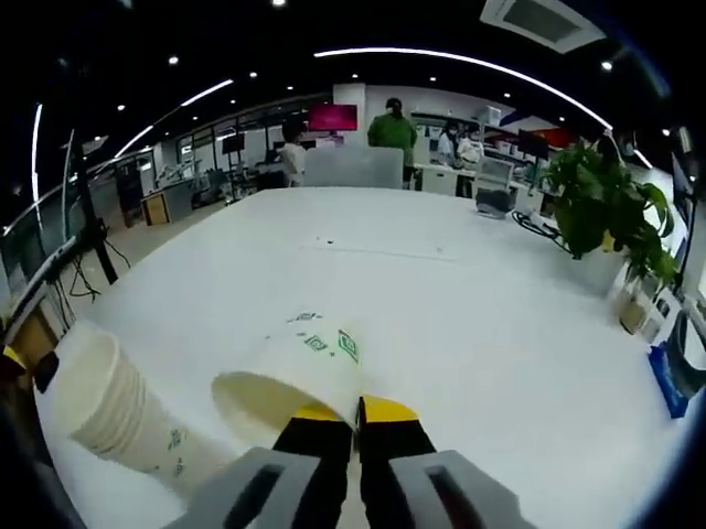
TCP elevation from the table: 63 mm
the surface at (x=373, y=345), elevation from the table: 0 mm
